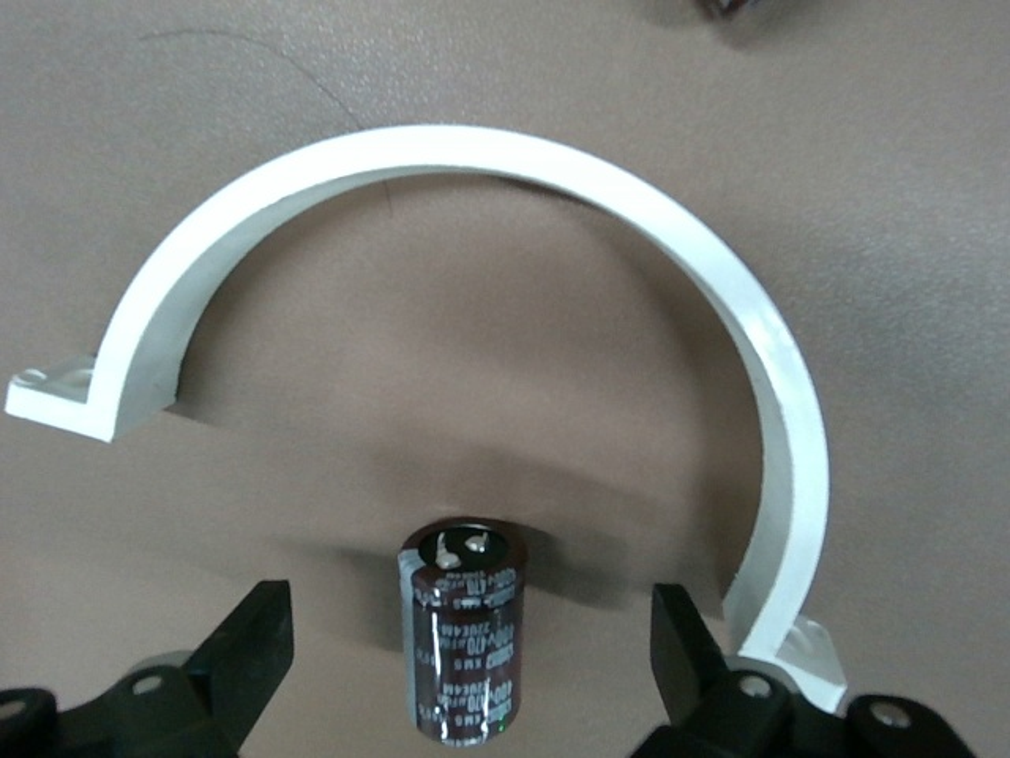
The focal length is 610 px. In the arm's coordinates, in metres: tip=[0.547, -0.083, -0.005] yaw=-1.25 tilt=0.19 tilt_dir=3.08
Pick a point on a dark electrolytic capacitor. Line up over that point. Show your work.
Dark electrolytic capacitor: pixel (461, 564)
Where the gripper would land: (471, 617)
Error right in the image ≈ 0.001 m
Error up in the image ≈ 0.026 m
Image right, in the arm's axes = (cos(yaw), sin(yaw)) = (cos(-1.25), sin(-1.25)) = (0.315, -0.949)
Image up, in the arm's axes = (-sin(yaw), cos(yaw)) = (0.949, 0.315)
Move = error right × image right + error up × image up = 0.001 × (0.315, -0.949) + 0.026 × (0.949, 0.315) = (0.025, 0.007) m
Target = tip + move = (0.547, -0.083) + (0.025, 0.007) = (0.572, -0.076) m
Distance to move = √(0.025² + 0.007²) = 0.026 m
Lined up already (within 0.02 m)? 0.026 ≥ 0.02, so no
